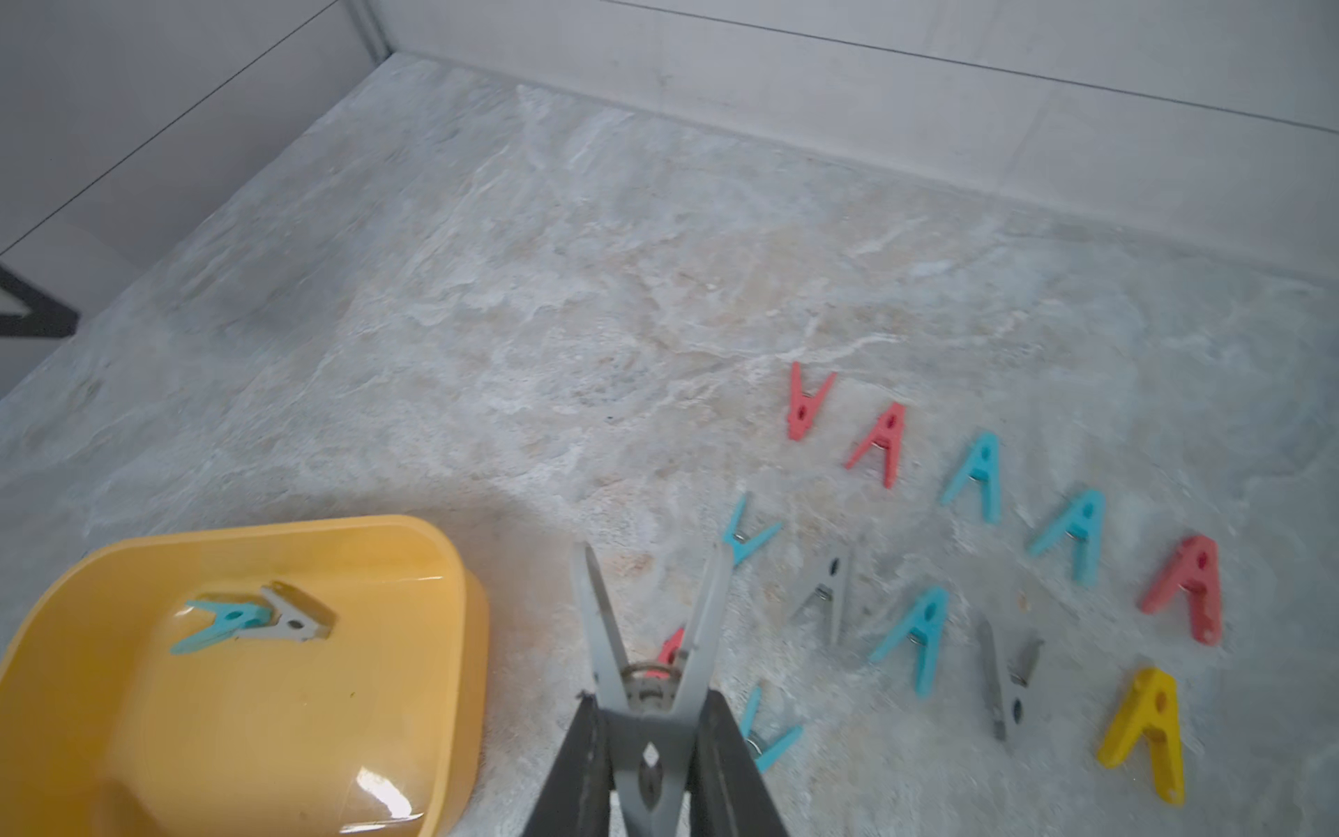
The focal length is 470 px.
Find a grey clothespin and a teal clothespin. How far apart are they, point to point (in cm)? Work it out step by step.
Grey clothespin: at (825, 579), depth ≈ 27.4 cm
Teal clothespin: at (1081, 521), depth ≈ 27.2 cm
Gap in the image plane ≈ 15.2 cm
Depth gap = 27.4 − 27.2 = 0.2 cm
Straight-line distance = √(gap in the image plane² + depth gap²) = √(15.2² + 0.2²) = 15.2 cm
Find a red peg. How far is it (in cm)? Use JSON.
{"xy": [1192, 568], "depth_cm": 25.7}
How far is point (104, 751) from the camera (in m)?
0.27
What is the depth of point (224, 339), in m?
0.43
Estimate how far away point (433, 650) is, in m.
0.29
